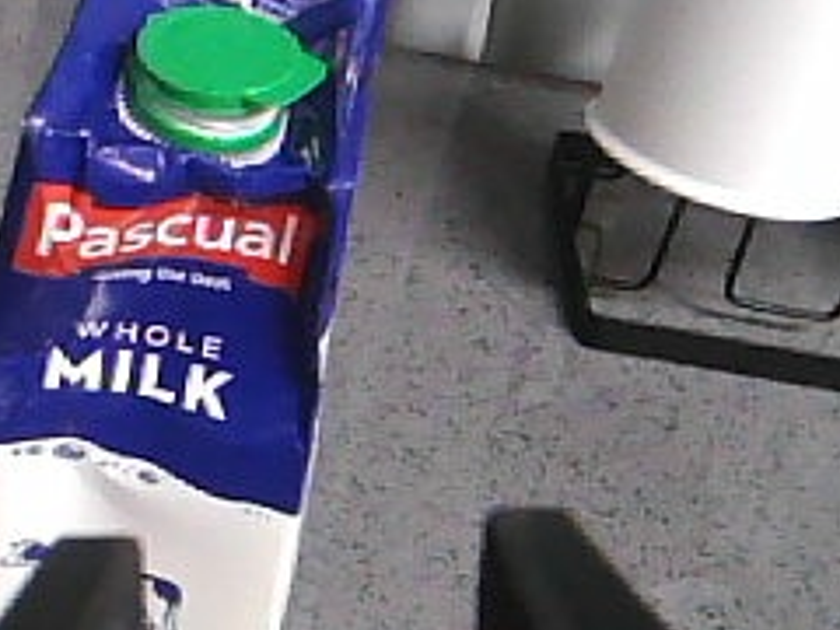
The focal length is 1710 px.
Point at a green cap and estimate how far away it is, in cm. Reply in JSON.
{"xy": [222, 75], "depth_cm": 30.8}
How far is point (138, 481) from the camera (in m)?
0.346
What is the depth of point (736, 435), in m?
0.577
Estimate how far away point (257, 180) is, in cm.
30.9
